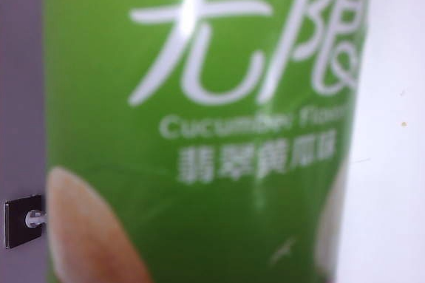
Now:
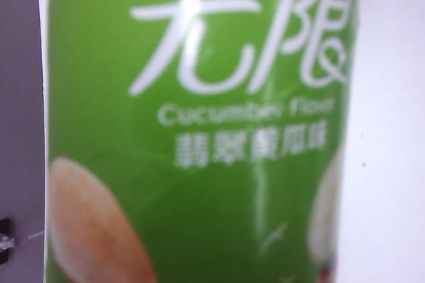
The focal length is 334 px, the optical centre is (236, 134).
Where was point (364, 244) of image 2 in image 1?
[409, 196]
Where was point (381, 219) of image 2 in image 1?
out of view
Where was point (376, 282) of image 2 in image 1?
[422, 235]
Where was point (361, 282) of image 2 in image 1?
[406, 235]
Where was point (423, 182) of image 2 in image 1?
out of view
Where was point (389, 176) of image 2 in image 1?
out of view
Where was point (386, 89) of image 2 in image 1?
out of view
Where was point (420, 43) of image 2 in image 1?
out of view
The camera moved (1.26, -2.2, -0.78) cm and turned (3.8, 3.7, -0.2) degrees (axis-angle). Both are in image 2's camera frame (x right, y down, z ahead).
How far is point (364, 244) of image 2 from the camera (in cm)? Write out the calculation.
Same point in image 1: (409, 196)
Lens distortion: small
Corrected for the turn = (409, 196) rotated by (-3.8, -3.7, 0.2) degrees = (384, 218)
Disparity in y = 218 - 244 = -26 px
Pixels from centre = 218 - 134 = 84 px
Depth = (focal length × move down - pixels from centre × move ahead) / disparity = (334 × (-2.2) - 84 × (-0.78)) / (-26) = (-734.8 - (-65.52)) / (-26) = -669.28 / (-26) = 25.7 cm
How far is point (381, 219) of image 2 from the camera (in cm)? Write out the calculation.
Same point in image 1: out of view, so can't triangulate
Depth ≈ 25.8 cm
